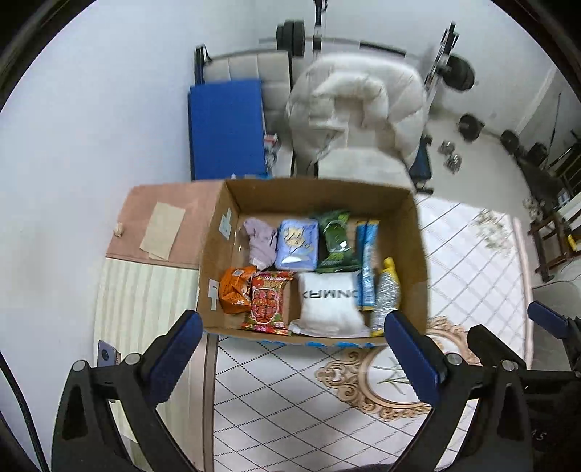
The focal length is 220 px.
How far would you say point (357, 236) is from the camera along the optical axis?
1.429ft

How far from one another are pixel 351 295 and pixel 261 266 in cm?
16.0

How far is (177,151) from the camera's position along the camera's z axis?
29.26 inches

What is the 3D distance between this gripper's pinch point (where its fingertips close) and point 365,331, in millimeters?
268

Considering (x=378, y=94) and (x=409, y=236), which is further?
(x=378, y=94)

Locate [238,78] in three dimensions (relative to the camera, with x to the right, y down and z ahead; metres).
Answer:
(-0.237, -0.734, 0.748)

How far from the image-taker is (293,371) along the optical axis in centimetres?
36.6

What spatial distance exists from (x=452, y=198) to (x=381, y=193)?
1.435m

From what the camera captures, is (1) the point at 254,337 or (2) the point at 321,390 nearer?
(1) the point at 254,337

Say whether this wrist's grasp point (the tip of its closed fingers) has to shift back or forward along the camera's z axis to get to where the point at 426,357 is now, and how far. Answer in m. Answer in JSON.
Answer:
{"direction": "back", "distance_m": 0.062}

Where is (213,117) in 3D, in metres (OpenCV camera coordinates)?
(-0.325, -0.526, 0.760)

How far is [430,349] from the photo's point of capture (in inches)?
2.88

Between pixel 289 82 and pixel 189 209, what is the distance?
705 mm

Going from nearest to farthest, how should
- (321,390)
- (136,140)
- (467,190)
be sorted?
1. (321,390)
2. (136,140)
3. (467,190)

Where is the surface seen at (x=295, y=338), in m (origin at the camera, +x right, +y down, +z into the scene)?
(0.004, 0.132, 0.301)

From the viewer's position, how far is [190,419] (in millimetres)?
323

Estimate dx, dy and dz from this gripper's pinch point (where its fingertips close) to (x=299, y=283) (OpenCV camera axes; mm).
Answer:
(12, 31, 254)

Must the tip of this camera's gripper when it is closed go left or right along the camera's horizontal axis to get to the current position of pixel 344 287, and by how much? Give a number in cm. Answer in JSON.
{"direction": "right", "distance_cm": 8.6}

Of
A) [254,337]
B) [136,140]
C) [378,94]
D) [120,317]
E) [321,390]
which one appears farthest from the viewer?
[378,94]

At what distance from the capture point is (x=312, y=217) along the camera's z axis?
0.434 meters

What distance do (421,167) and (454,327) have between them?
1307mm

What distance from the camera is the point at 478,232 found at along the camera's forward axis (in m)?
0.447

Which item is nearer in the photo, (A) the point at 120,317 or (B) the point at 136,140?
(A) the point at 120,317

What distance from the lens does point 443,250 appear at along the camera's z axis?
435 mm

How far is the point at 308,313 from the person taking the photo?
35.0 cm

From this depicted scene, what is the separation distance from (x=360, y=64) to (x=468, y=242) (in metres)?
0.716

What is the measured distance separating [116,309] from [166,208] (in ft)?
0.966
